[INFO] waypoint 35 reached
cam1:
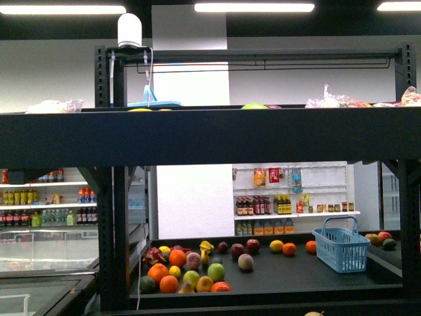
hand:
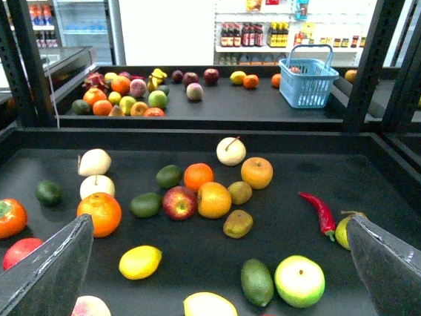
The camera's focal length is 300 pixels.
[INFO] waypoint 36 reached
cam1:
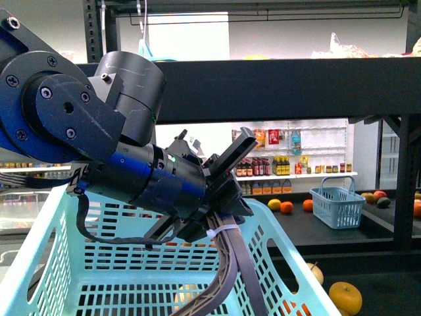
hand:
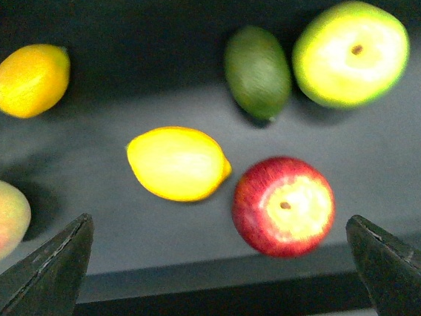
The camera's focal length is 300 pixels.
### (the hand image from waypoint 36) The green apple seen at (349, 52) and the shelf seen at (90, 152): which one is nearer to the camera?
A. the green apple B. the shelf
A. the green apple

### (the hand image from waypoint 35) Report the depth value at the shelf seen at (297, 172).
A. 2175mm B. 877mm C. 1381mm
B. 877mm

